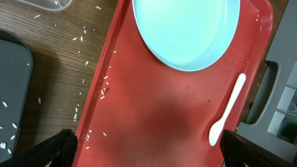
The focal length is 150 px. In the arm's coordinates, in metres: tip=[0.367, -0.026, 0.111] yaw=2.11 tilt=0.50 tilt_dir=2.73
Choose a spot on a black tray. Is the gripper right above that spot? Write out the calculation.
Black tray: pixel (13, 93)
Where the gripper would land: (111, 94)
Gap right in the picture ≈ -0.103 m
Gap up in the picture ≈ 0.011 m
Picture right, in the arm's axes = (cos(yaw), sin(yaw)) = (cos(2.11), sin(2.11)) = (-0.513, 0.858)
Picture up, in the arm's axes = (-sin(yaw), cos(yaw)) = (-0.858, -0.513)
Move = gap right × picture right + gap up × picture up = -0.103 × (-0.513, 0.858) + 0.011 × (-0.858, -0.513) = (0.043, -0.094) m
Target = tip + move = (0.367, -0.026) + (0.043, -0.094) = (0.410, -0.120) m
Distance to move = √(0.043² + (-0.094)²) = 0.103 m
Lined up (within 0.02 m)? 0.103 ≥ 0.02, so no
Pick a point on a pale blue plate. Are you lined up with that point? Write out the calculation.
Pale blue plate: pixel (186, 32)
Where the gripper would land: (111, 94)
Gap right in the picture ≈ 0.114 m
Gap up in the picture ≈ 0.088 m
Picture right, in the arm's axes = (cos(yaw), sin(yaw)) = (cos(2.11), sin(2.11)) = (-0.513, 0.858)
Picture up, in the arm's axes = (-sin(yaw), cos(yaw)) = (-0.858, -0.513)
Move = gap right × picture right + gap up × picture up = 0.114 × (-0.513, 0.858) + 0.088 × (-0.858, -0.513) = (-0.134, 0.053) m
Target = tip + move = (0.367, -0.026) + (-0.134, 0.053) = (0.233, 0.027) m
Distance to move = √((-0.134)² + 0.053²) = 0.144 m
Lined up (within 0.02 m)? 0.144 ≥ 0.02, so no
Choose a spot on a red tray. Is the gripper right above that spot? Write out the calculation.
Red tray: pixel (153, 107)
Where the gripper would land: (111, 94)
Gap right in the picture ≈ 0.063 m
Gap up in the picture ≈ -0.026 m
Picture right, in the arm's axes = (cos(yaw), sin(yaw)) = (cos(2.11), sin(2.11)) = (-0.513, 0.858)
Picture up, in the arm's axes = (-sin(yaw), cos(yaw)) = (-0.858, -0.513)
Move = gap right × picture right + gap up × picture up = 0.063 × (-0.513, 0.858) + (-0.026) × (-0.858, -0.513) = (-0.010, 0.067) m
Target = tip + move = (0.367, -0.026) + (-0.010, 0.067) = (0.357, 0.041) m
Distance to move = √((-0.010)² + 0.067²) = 0.068 m
Lined up (within 0.02 m)? 0.068 ≥ 0.02, so no
